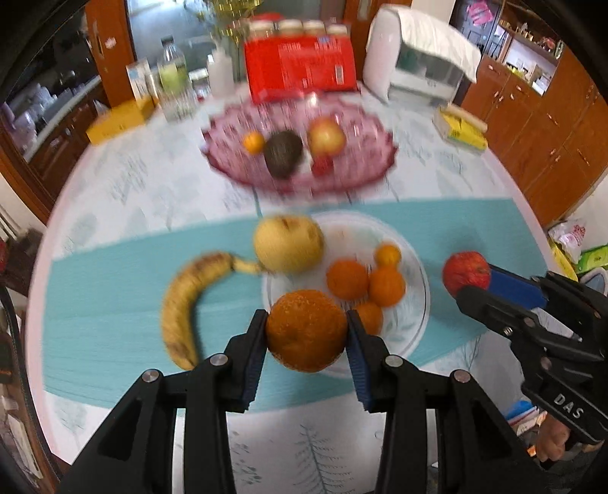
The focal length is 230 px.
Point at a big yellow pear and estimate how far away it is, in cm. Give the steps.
Location: (288, 243)
Opposite edges: (253, 244), (324, 244)
Size in pixels = 324 - 253 = 71 px
Actual size ≈ 6.9 cm
Distance = focal length * actual size / size in pixels = 230 * 6.9 / 71 = 22.4 cm
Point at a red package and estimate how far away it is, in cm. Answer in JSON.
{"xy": [300, 68], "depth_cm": 39.2}
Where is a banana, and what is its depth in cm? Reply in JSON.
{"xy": [186, 292], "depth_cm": 21.4}
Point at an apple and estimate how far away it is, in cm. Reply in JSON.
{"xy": [466, 273], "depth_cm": 11.1}
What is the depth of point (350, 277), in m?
0.225
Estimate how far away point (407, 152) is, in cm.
39.6
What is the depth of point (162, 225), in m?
0.279
